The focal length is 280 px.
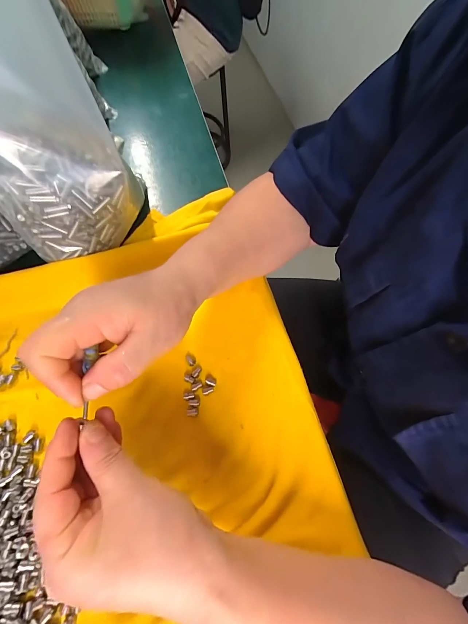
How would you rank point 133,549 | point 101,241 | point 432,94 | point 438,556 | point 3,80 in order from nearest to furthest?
point 133,549
point 432,94
point 3,80
point 101,241
point 438,556

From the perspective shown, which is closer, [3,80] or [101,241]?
[3,80]

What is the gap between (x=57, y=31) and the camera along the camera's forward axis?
0.16 metres

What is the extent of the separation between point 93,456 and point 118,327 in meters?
0.07

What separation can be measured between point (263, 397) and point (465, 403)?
14.7cm

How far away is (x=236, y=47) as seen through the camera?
99.4 centimetres

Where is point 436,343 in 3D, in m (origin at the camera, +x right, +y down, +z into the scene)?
(0.150, 0.024, 0.211)

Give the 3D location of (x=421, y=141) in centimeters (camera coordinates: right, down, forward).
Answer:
(12.2, -11.1, 18.5)

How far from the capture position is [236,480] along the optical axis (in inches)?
9.25

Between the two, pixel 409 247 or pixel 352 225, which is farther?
pixel 352 225

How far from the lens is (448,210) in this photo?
17.7 centimetres

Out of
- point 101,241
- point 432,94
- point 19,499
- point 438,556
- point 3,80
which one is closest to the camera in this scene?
point 432,94

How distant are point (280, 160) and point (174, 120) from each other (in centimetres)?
22.3

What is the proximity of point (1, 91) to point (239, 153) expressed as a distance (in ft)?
4.40

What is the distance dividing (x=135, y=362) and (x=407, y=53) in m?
0.26

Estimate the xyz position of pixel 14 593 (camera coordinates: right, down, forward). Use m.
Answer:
(-0.152, 0.195, 0.197)

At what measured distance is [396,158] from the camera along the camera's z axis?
7.80 inches

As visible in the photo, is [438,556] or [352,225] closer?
[352,225]

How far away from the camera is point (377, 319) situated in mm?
252

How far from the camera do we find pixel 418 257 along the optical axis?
20.1 centimetres

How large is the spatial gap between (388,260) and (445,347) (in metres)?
0.08

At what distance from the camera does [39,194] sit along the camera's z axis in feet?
0.78

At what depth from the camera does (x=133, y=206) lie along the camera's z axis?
316mm
